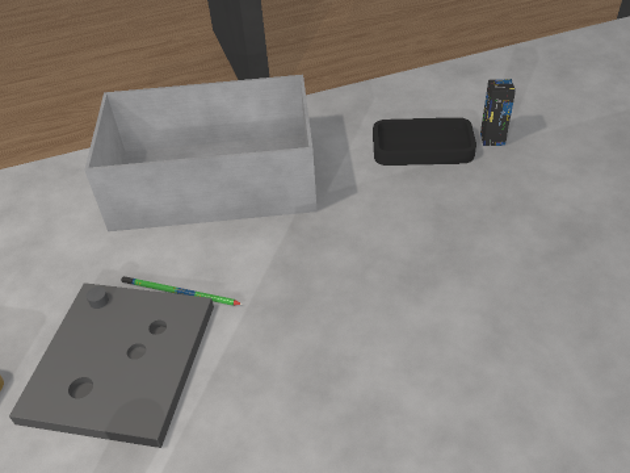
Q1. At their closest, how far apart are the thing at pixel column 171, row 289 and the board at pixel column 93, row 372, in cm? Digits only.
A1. 0.5

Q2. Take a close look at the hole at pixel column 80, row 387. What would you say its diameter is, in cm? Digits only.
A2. 2.4

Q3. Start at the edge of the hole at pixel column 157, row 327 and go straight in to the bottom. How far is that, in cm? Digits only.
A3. 1.1

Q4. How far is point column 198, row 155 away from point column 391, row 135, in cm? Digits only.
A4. 26.3

